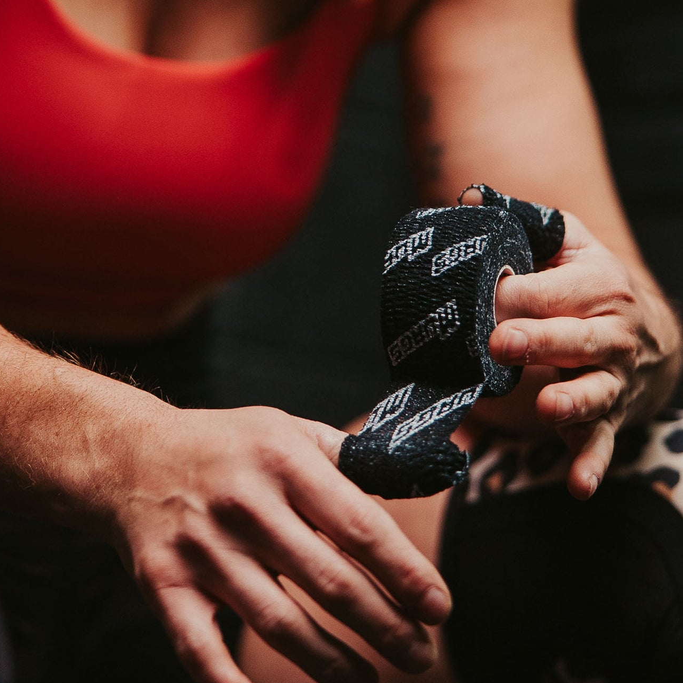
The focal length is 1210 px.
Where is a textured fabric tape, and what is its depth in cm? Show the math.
Location: (442, 337)
Edge pixels: (387, 498), (495, 192)
Apparent size = sqrt((495 - 387)**2 + (498 - 192)**2) = 324 px
Physical size ~ 15.0 cm
Depth = focal length * physical size / apparent size = 1210 * 15.0 / 324 = 56.0 cm
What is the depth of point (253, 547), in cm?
52.0
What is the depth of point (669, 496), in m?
0.69
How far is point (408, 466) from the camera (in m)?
0.52
